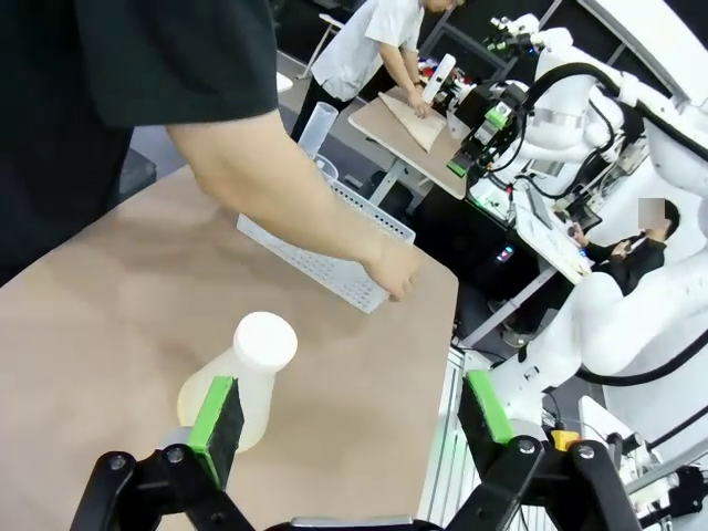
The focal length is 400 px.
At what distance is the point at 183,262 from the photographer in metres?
0.539

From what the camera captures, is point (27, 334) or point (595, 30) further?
point (595, 30)

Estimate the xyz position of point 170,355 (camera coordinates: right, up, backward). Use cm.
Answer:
(-21.6, -9.9, -43.5)

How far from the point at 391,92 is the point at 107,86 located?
7.465ft

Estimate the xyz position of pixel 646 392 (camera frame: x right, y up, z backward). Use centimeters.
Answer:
(211.2, -85.9, -223.3)

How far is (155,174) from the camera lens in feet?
4.227

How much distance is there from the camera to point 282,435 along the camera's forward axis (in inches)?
17.40

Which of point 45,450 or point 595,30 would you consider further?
point 595,30

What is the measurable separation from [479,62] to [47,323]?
473.3 cm

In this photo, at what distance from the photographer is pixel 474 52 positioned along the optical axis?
393.0 centimetres

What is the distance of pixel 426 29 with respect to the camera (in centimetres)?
392.1

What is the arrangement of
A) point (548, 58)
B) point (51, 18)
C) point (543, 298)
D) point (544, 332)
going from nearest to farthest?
point (51, 18)
point (548, 58)
point (544, 332)
point (543, 298)

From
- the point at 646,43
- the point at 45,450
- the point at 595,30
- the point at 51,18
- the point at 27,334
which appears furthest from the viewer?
the point at 595,30

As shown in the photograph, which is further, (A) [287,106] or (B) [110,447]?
(A) [287,106]

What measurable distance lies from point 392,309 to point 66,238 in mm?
539

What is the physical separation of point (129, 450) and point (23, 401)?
12.9 cm

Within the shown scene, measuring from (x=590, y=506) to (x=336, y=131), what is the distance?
369.9cm

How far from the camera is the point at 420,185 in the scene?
287.0cm

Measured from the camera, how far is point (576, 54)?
1.547 feet

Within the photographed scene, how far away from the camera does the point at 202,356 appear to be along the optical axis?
45.9cm

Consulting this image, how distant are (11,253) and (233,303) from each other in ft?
1.035

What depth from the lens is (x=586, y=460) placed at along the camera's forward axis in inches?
3.47

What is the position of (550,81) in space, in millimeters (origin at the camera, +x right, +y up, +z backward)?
(274, 265, -463)
